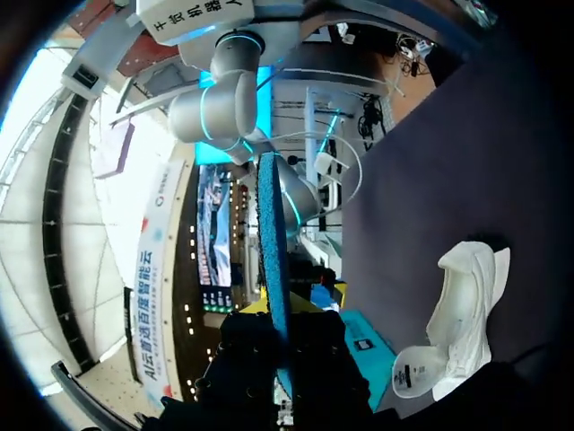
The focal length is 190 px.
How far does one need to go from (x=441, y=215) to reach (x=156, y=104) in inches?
101.32

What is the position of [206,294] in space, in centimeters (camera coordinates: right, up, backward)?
(-301.5, -287.9, -645.7)

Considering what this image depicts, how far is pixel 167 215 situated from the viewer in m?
5.39

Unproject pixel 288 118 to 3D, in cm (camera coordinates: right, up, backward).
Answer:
(6.7, 219.0, -367.4)

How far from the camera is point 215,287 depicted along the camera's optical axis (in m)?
6.50

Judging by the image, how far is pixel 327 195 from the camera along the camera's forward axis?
3150mm

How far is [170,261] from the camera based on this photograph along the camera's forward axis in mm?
5288

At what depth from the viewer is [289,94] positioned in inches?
115.17

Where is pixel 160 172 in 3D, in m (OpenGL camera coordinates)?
(-4.314, 1.635, -5.433)

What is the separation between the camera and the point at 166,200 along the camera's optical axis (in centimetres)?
541.6

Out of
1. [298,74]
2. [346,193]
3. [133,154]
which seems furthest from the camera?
[133,154]

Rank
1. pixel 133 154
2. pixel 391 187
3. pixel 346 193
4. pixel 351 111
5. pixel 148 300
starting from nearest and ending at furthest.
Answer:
pixel 391 187 < pixel 346 193 < pixel 351 111 < pixel 133 154 < pixel 148 300

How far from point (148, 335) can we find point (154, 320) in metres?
0.66

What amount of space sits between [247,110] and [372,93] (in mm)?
1922

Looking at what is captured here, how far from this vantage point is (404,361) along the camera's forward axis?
15.8 cm

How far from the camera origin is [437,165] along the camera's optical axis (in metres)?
0.28

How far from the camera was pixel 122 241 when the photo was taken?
14.236ft

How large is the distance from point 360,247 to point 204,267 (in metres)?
6.63

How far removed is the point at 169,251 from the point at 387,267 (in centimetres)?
636.6

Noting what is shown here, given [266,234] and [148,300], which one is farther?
[148,300]

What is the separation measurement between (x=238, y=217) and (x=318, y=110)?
4782mm

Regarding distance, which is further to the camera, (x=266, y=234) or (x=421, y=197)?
(x=421, y=197)

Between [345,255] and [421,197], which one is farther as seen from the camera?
[345,255]
